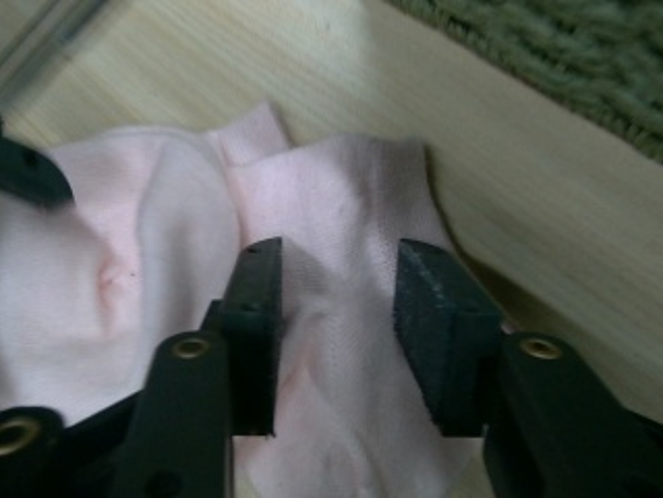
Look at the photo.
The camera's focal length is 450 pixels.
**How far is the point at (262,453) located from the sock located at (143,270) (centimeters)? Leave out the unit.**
5.4

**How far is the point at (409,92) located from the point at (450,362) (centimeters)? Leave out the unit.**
8.1

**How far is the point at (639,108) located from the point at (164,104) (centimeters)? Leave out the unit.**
12.5

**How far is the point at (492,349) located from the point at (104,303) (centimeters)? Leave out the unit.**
8.5

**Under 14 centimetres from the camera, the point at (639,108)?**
yes

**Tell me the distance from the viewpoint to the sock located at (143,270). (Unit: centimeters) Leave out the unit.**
10.0

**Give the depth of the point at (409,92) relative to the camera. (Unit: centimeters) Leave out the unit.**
12.5

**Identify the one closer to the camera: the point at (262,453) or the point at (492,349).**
point at (492,349)

